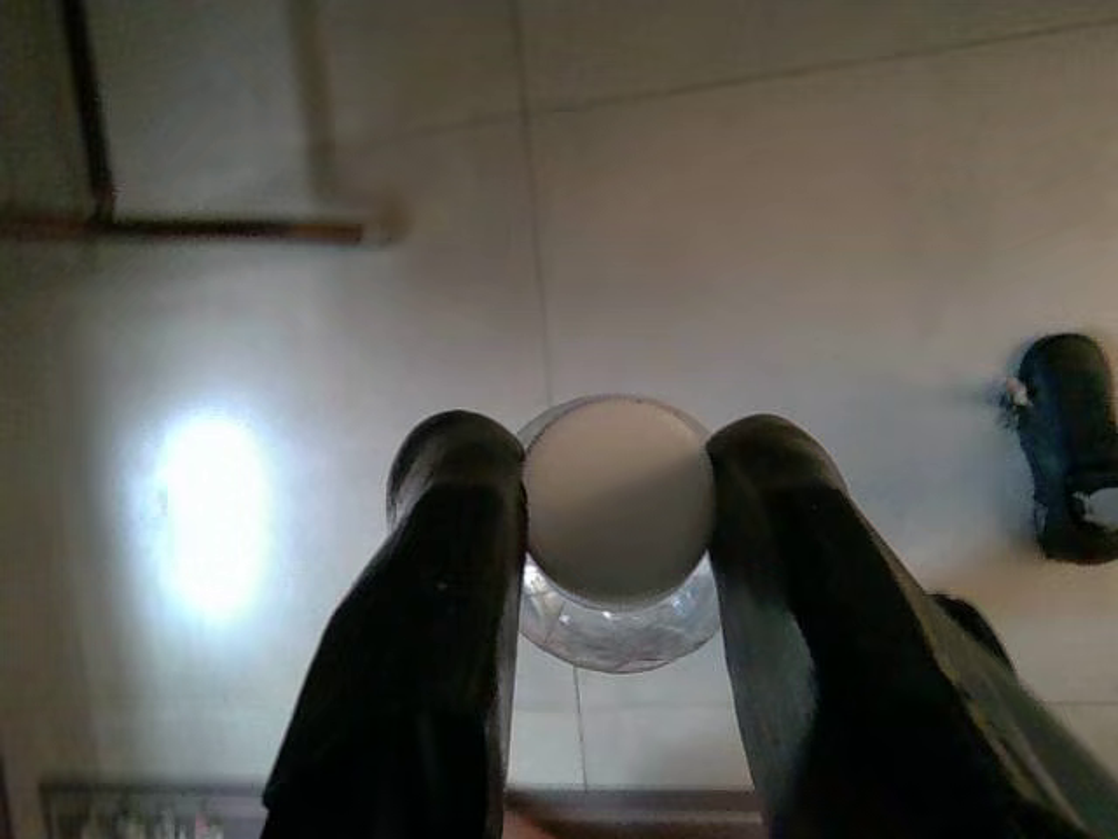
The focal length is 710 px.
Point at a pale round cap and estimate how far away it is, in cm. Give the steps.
Pixel: (619, 481)
Endpoints: (616, 397), (623, 606)
Size in the image = sqrt((623 - 616)^2 + (606 - 397)^2) = 209 px
Physical size ≈ 2.9 cm
Depth = focal length * physical size / size in the image = 710 * 2.9 / 209 = 9.9 cm
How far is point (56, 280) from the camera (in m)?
0.833
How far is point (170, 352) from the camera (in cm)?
78.9
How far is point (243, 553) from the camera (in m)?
0.778
